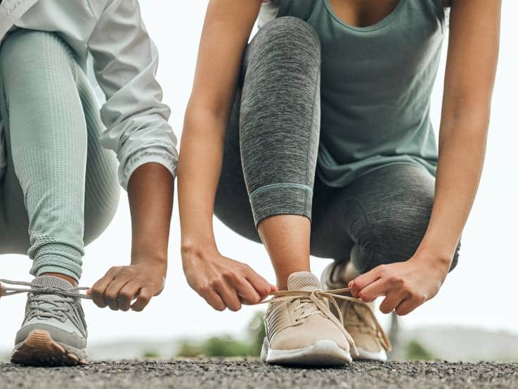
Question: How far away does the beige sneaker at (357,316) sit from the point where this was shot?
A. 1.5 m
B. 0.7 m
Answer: A.

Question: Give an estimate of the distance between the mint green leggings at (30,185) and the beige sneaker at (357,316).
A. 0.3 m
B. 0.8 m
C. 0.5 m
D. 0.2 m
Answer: C.

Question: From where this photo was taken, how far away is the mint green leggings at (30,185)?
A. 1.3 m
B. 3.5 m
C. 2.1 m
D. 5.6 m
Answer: A.

